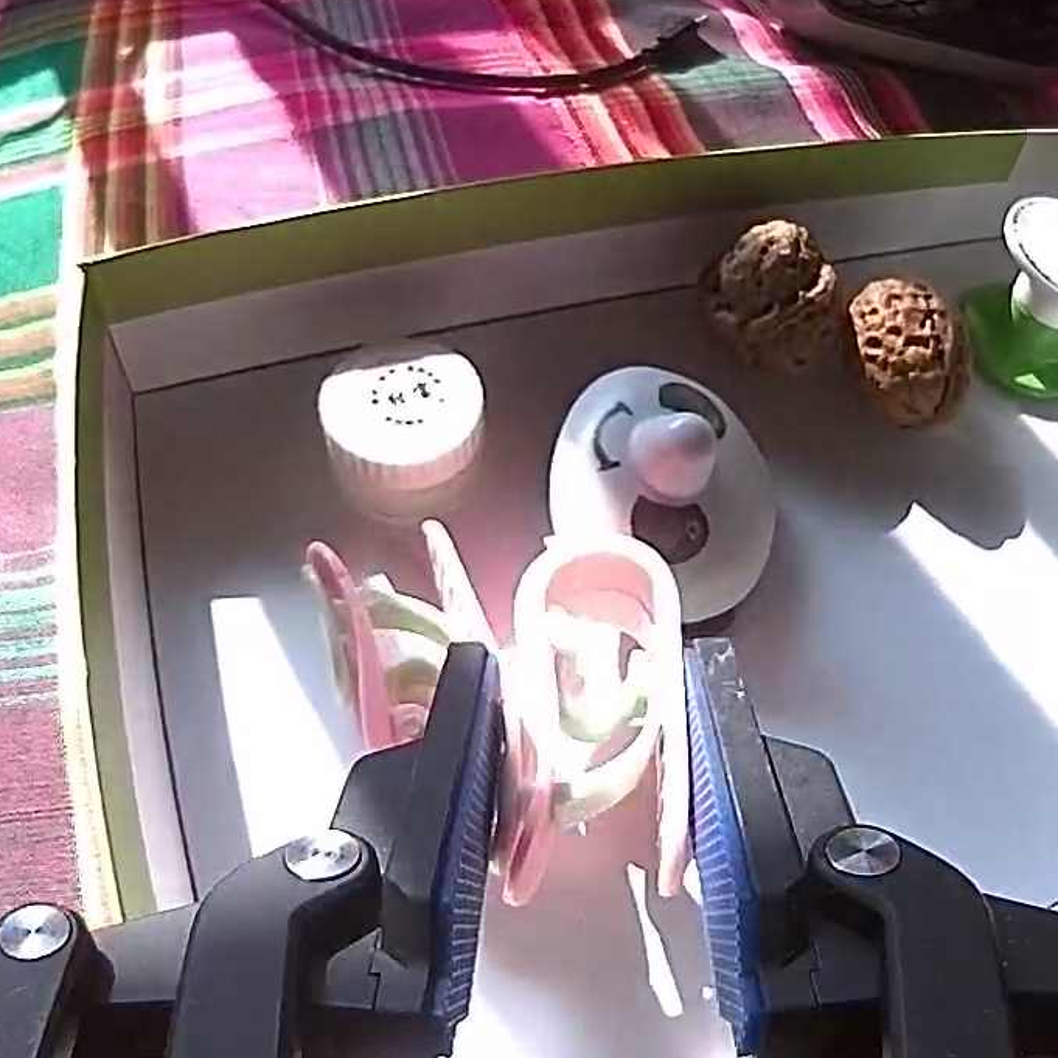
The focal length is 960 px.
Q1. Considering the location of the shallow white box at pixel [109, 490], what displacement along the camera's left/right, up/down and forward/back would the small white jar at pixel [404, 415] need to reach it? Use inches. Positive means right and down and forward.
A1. [-1.8, 0.5, -0.6]

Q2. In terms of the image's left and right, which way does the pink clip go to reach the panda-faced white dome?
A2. right

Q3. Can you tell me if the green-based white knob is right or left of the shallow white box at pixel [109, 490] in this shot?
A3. right

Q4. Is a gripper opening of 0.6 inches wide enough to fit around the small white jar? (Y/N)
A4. N.

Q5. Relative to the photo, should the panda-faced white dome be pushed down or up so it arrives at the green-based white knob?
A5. up

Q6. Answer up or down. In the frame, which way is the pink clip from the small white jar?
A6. down

